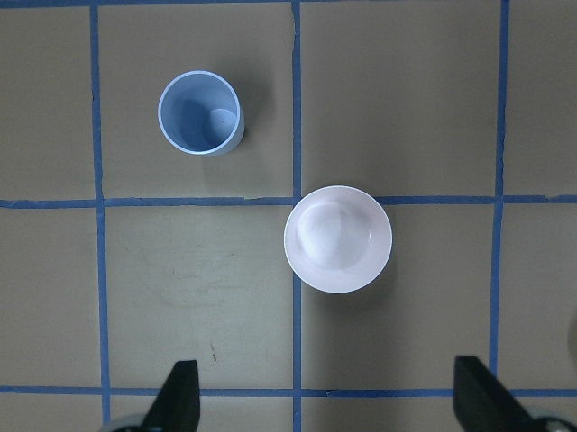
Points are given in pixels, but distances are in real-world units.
Input: The point at (110, 356) and the point at (275, 114): distance?
Output: Approximately 36.4 cm.
Input: Find the distance between the point at (563, 345) and the camera.
Output: Approximately 50.8 cm.
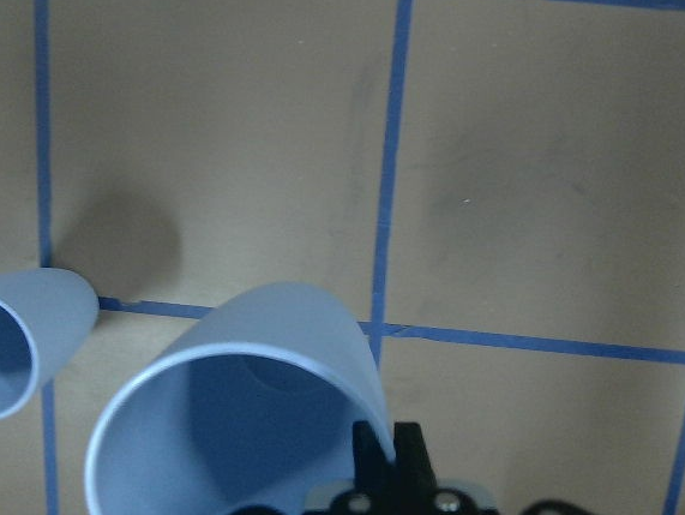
Input: The point at (170, 219) and the point at (431, 23): distance?
Output: Approximately 22.3 cm.
Input: Find the distance between the point at (160, 30) and the camera.
Output: Approximately 37.3 cm.
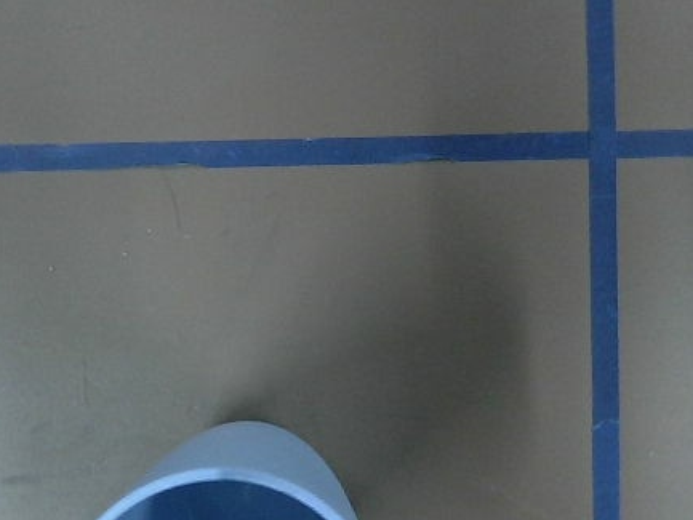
Input: The point at (20, 128) and the point at (511, 175): distance?
Output: Approximately 17.9 cm.
Input: Find the distance between the point at (140, 74) and the camera.
Output: Approximately 26.7 cm.
